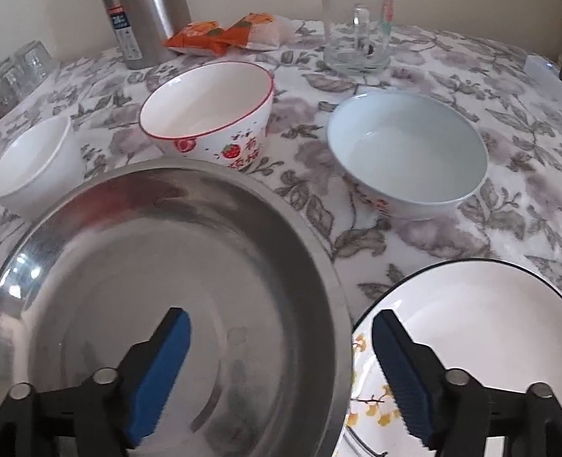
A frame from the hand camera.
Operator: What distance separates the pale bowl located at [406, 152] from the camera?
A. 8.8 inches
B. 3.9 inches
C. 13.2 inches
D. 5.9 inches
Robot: A
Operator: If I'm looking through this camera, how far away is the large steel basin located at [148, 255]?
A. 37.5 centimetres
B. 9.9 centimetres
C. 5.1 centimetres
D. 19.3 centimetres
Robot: D
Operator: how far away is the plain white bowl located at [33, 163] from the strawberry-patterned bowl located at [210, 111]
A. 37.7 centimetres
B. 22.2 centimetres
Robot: B
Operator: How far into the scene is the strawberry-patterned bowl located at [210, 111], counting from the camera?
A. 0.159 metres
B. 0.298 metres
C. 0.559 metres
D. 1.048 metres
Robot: B
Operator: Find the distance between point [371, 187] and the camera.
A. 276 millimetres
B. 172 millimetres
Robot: B
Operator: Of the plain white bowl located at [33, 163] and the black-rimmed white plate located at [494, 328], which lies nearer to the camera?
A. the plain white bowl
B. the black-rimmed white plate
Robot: B
